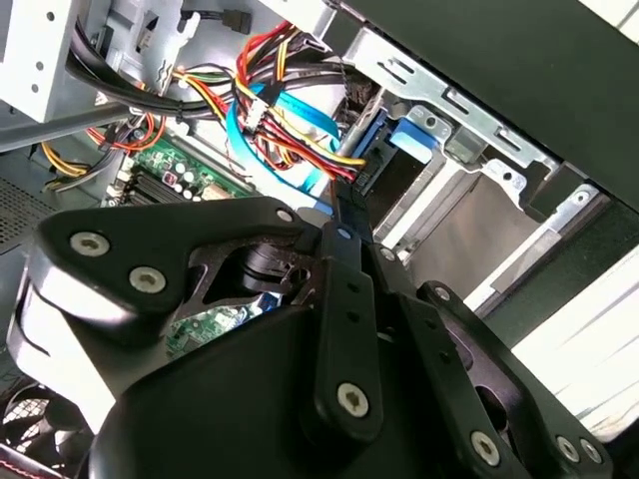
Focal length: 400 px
How far away does the spot at (x=592, y=43) sit from the point where this was shot (centimetres)? Leave out the unit. 11.5
Compute the depth of the spot at (x=88, y=296) in camera coordinates. Report lengths in centimetres. Leave out the unit. 6.7
What's the distance from my viewpoint to the spot at (x=56, y=306) (centimetres)? Leave out the unit. 7.0
Along the camera's optical axis, how much farther is the spot at (x=172, y=176) than the spot at (x=374, y=276) (centimetres)? Leave out the unit. 20.6
Along the optical axis, what's the offset from the spot at (x=505, y=342) to the spot at (x=63, y=199) (centimetres)? Leave out the unit. 18.1
